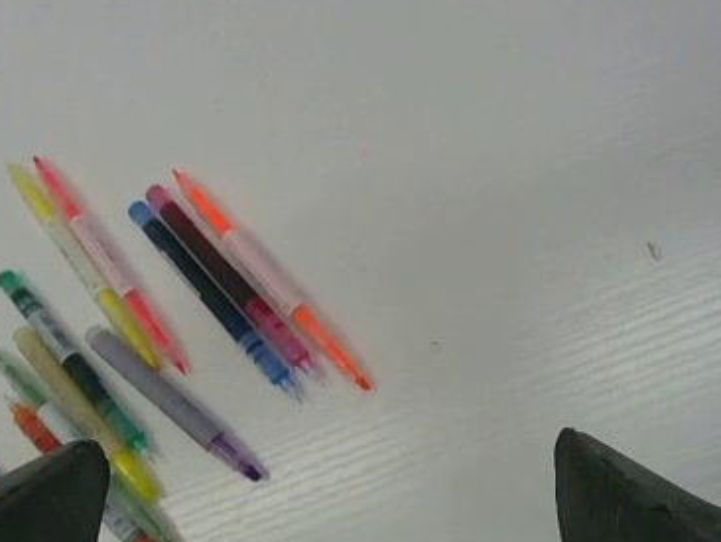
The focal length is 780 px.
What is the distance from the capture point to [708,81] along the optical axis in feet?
1.004

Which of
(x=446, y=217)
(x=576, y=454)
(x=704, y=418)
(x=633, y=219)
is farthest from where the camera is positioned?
(x=446, y=217)

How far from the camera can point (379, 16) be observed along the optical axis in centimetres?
35.2

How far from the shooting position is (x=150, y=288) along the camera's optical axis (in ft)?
1.149

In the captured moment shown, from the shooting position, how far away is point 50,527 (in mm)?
118

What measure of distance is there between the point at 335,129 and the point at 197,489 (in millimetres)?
165

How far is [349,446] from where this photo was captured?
0.309 meters

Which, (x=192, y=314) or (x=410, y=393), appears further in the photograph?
(x=192, y=314)

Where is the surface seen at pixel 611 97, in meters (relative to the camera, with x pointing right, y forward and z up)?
(0.099, 0.315, 0.067)

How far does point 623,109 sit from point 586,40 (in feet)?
0.110

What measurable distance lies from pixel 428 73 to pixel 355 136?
0.132 ft

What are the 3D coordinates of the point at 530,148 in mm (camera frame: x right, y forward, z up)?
(68, 318, 48)

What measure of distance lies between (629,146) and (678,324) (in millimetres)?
72

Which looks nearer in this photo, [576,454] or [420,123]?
[576,454]

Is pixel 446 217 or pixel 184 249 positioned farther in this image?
pixel 184 249

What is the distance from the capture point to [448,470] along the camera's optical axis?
0.297 metres

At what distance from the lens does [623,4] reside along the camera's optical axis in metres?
0.323

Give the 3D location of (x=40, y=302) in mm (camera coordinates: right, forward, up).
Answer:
(-151, 365, -15)

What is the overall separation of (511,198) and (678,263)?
2.69 inches

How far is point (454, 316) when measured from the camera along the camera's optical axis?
1.019ft

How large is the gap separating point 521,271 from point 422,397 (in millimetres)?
63

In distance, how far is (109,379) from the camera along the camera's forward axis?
0.345 meters

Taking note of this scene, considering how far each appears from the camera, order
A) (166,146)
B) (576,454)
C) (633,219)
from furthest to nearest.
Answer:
(166,146) → (633,219) → (576,454)
